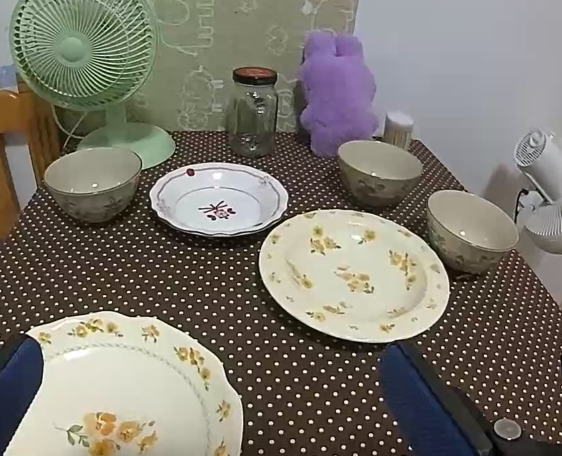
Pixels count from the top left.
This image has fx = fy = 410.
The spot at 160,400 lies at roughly 11 inches from the camera.
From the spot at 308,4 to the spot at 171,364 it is 24 inches.
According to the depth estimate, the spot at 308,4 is 25 inches from the camera.
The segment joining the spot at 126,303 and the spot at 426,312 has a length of 11 inches.
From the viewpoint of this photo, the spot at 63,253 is 17 inches away.
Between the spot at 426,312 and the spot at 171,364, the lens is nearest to the spot at 171,364.
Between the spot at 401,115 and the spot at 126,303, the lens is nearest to the spot at 126,303.
